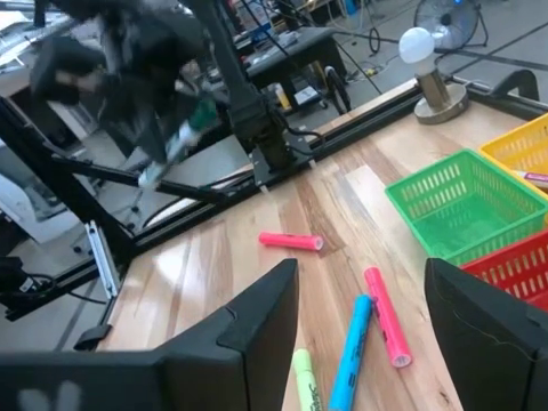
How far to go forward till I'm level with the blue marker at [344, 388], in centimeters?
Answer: About 14.2 cm
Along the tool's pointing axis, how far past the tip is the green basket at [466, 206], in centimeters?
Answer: About 32.4 cm
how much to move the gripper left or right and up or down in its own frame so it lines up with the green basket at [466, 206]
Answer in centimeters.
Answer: 15.7 cm to the right, 10.0 cm down
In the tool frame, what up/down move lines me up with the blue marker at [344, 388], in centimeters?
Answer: 19.7 cm down
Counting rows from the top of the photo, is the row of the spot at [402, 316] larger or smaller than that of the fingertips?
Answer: Larger
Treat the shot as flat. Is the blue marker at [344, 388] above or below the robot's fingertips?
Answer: Below
